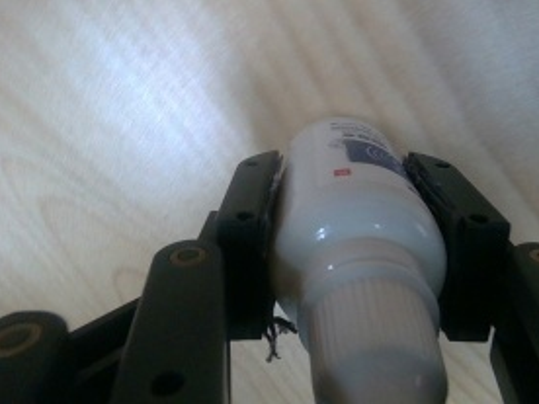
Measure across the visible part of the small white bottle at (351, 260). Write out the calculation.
Physical size ~ 3.1 cm
Edges: (272, 262), (446, 259)
Apparent size = sqrt((446 - 272)**2 + (262 - 259)**2) = 174 px
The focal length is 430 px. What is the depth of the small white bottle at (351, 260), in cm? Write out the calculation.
Depth = focal length * physical size / apparent size = 430 * 3.1 / 174 = 7.7 cm
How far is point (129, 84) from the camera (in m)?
0.11
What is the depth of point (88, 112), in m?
0.11
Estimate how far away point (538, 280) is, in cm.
6.5
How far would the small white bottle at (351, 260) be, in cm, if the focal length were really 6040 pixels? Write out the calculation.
Depth = focal length * physical size / apparent size = 6040 * 3.1 / 174 = 107.6 cm
